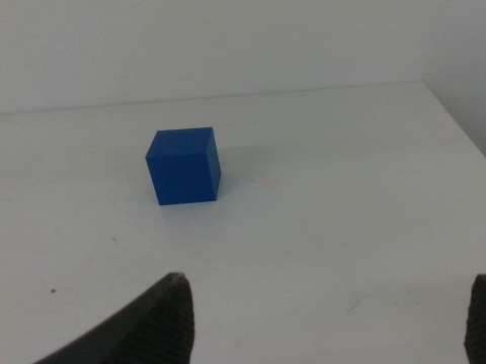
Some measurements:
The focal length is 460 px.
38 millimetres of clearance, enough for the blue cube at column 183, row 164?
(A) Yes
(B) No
B
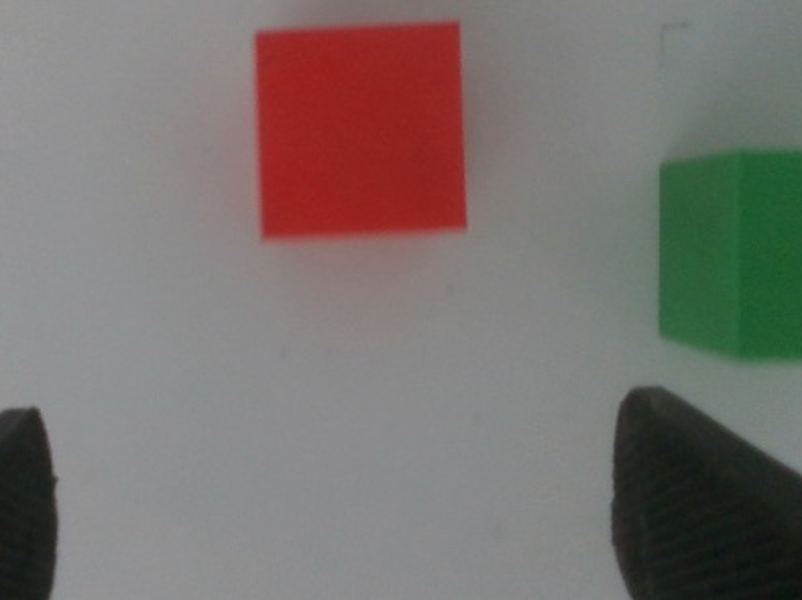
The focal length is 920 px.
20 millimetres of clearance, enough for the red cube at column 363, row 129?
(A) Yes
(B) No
B
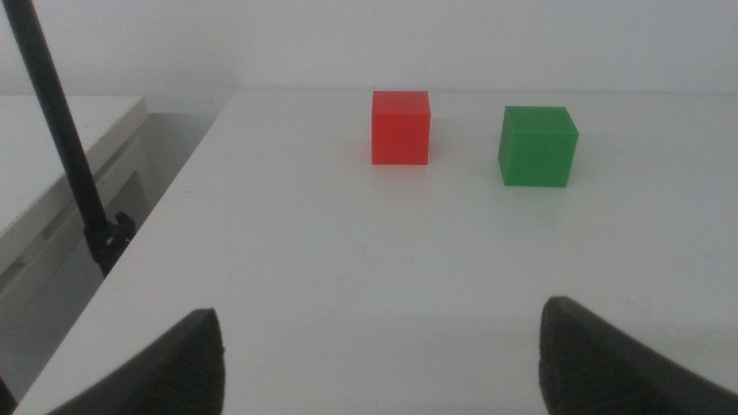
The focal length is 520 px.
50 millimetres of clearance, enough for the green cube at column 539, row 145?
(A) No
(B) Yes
A
